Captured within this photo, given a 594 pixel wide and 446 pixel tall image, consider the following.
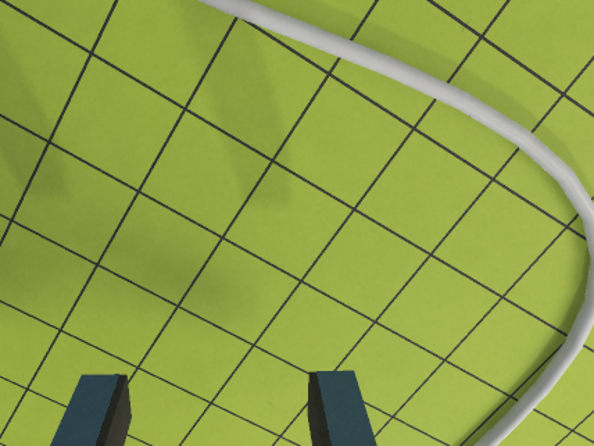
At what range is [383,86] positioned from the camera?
13.5 centimetres

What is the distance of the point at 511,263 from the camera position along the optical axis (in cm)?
15.9

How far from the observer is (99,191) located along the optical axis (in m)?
0.14

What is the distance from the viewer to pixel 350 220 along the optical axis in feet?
0.49

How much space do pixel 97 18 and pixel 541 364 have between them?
0.559ft

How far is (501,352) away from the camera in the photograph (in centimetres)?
17.3

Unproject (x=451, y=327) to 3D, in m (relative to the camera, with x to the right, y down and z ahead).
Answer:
(0.048, 0.033, 0.167)

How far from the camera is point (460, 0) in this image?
128mm

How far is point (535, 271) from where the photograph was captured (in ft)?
0.53

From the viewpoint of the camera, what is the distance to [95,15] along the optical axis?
12.2 cm

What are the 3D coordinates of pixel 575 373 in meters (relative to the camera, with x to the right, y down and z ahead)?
(0.090, 0.048, 0.178)

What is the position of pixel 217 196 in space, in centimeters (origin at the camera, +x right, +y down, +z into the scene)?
(-2.3, -0.8, 14.4)

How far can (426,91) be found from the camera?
0.433 ft
